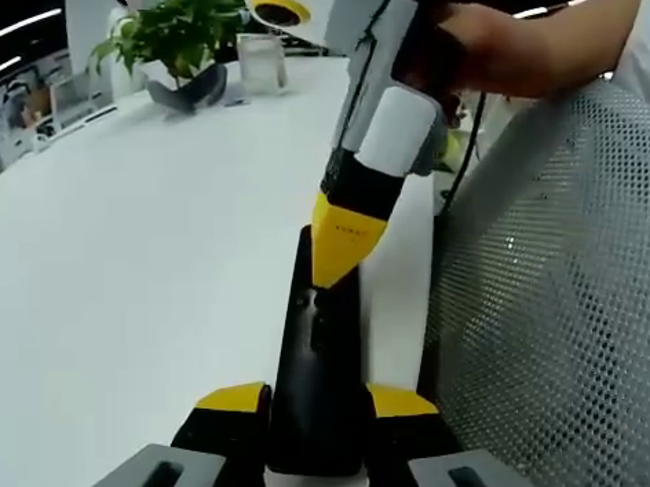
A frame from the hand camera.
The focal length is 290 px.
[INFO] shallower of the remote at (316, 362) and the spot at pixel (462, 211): the remote at (316, 362)
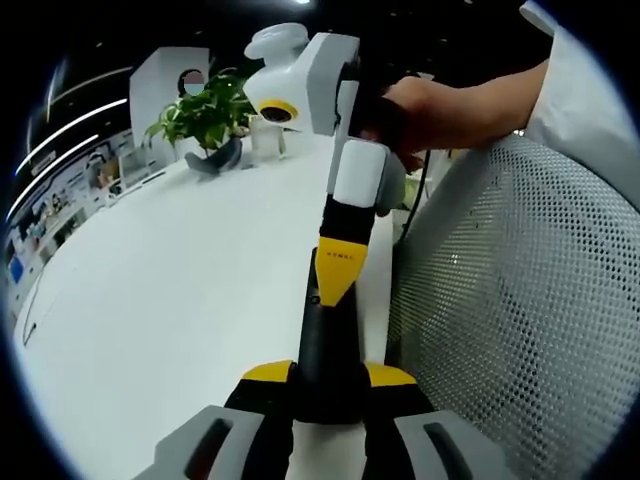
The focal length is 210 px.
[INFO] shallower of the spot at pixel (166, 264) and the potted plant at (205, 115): the spot at pixel (166, 264)
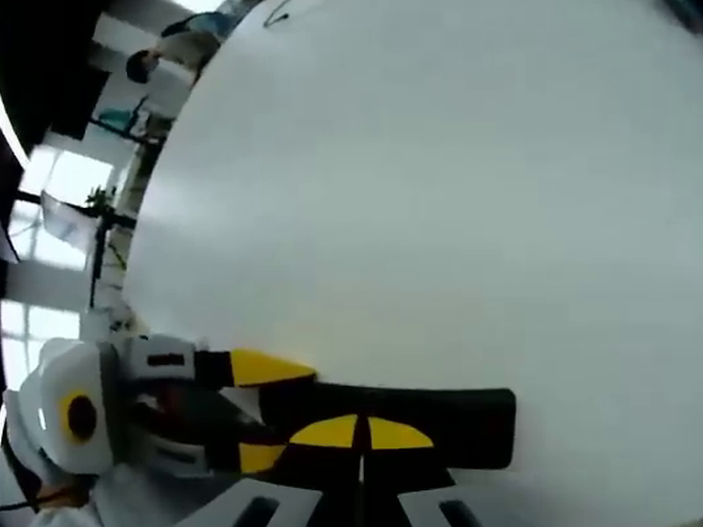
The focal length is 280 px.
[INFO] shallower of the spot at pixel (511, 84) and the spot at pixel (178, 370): the spot at pixel (178, 370)
